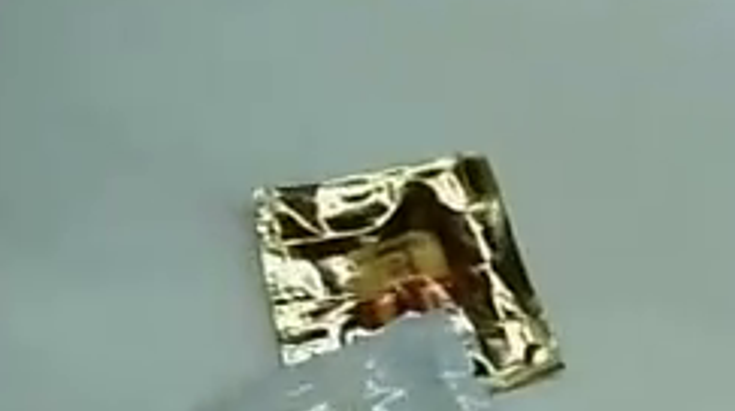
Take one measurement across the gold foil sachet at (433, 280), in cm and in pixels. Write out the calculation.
Actual size ≈ 6.6 cm
Opposite edges: (271, 308), (522, 265)
Size in the image = √((522 - 271)² + (308 - 265)²) = 255 px
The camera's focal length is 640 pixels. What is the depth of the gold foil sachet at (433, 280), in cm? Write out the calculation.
Depth = focal length × actual size / size in the image = 640 × 6.6 / 255 = 16.6 cm
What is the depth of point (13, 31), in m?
0.185
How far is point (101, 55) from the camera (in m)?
0.185
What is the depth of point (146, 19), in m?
0.194
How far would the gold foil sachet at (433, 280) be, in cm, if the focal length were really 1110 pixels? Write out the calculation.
Depth = focal length × actual size / size in the image = 1110 × 6.6 / 255 = 28.7 cm
